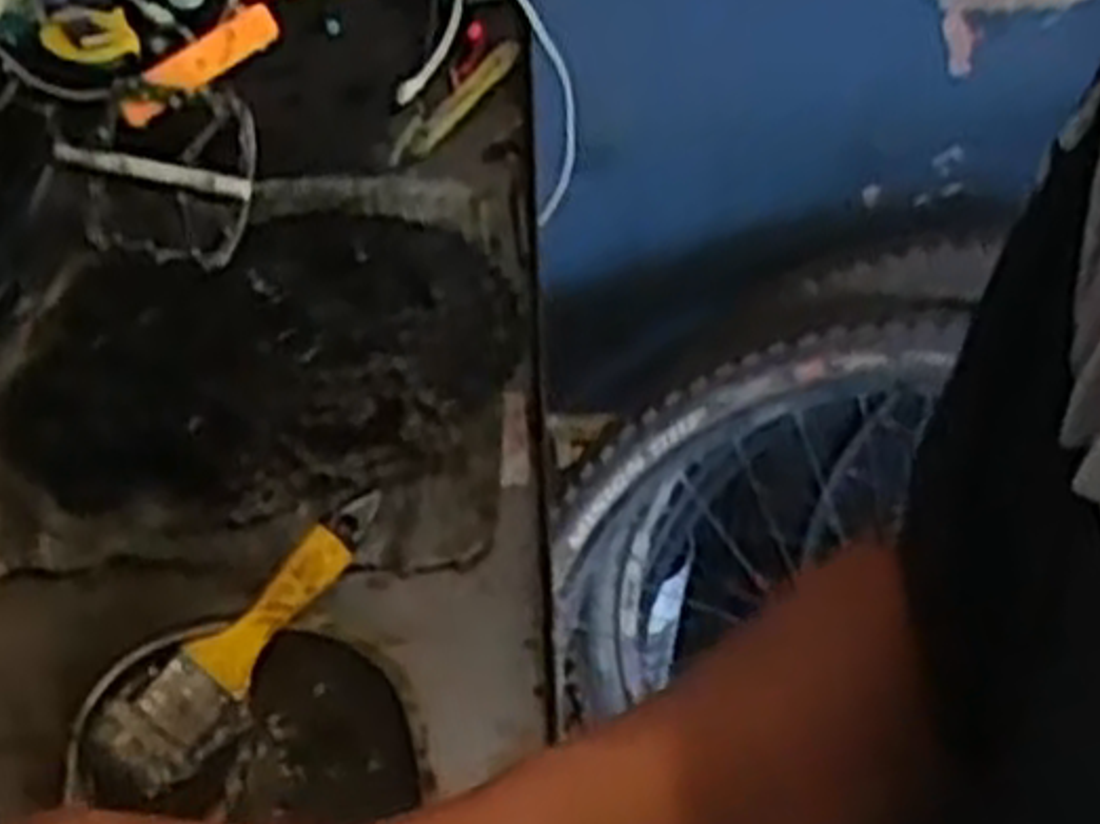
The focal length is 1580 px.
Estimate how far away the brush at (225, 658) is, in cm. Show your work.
Opposite edges: (92, 761), (376, 519)
Real size parallel to the image plane: about 16.2 cm
Apparent size = sqrt((376 - 92)^2 + (761 - 519)^2) = 373 px
Depth = focal length * real size / apparent size = 1580 * 16.2 / 373 = 68.6 cm
